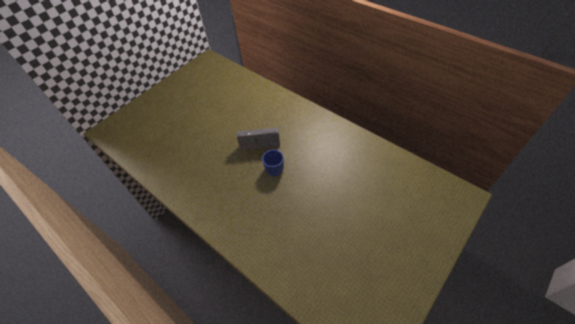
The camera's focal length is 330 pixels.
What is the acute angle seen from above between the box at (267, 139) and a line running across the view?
5 degrees
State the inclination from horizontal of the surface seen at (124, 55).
90 degrees
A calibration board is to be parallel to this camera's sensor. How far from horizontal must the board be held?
36 degrees
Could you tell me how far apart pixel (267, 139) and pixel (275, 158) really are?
0.072 meters
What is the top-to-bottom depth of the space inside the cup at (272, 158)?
0.055 meters
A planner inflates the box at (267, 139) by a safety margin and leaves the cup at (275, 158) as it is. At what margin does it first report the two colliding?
0.058 meters
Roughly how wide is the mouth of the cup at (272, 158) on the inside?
0.061 meters
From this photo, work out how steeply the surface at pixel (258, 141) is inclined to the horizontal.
90 degrees
